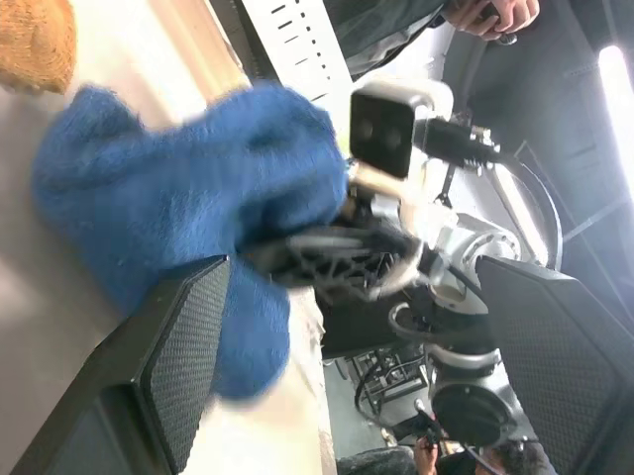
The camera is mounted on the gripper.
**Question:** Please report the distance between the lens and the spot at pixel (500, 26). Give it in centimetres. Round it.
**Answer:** around 62 centimetres

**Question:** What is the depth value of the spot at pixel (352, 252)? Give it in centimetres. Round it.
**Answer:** around 17 centimetres

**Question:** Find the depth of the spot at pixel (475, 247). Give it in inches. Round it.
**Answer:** around 10 inches

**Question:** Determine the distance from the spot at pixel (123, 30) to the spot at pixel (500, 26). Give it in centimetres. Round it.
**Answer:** around 63 centimetres

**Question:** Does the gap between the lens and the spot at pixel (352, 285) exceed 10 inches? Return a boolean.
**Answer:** false

